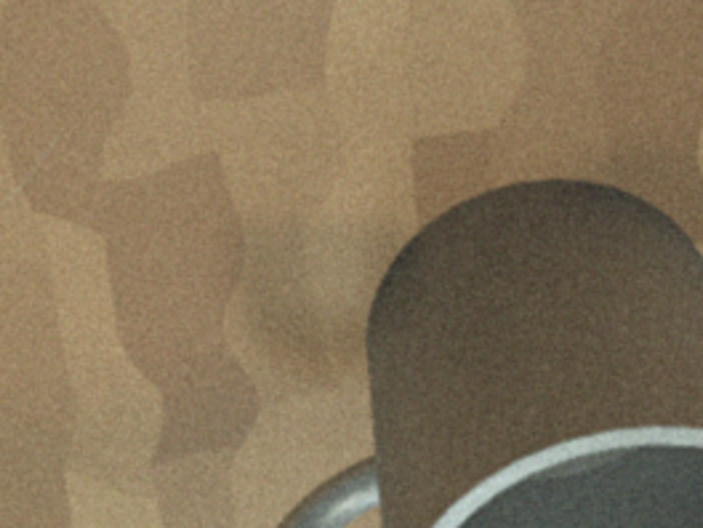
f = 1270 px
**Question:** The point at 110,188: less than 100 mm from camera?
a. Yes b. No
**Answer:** b.

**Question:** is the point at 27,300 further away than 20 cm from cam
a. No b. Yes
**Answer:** b.

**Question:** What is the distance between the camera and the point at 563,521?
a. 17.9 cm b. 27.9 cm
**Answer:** b.

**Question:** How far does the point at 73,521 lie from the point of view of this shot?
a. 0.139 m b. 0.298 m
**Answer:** b.

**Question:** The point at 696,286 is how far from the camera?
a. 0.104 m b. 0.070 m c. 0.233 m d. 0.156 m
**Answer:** c.

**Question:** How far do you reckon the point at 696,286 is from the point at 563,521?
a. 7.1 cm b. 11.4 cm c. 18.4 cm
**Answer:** a.

